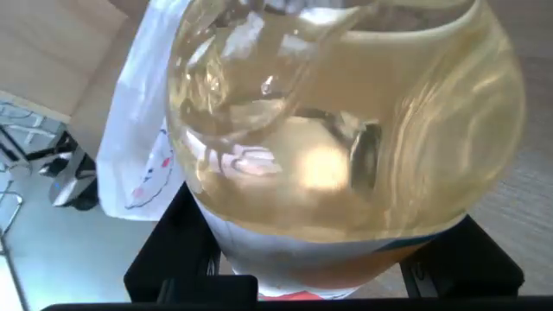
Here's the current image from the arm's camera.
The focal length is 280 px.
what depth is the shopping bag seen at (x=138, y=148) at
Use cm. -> 43.1 cm
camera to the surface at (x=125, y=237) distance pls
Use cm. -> 156.7 cm
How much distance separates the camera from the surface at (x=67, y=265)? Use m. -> 1.711 m
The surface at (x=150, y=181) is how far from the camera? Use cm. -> 31.9 cm
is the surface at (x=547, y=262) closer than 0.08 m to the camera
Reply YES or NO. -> NO
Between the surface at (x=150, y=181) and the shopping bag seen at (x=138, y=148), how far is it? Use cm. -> 13.8 cm
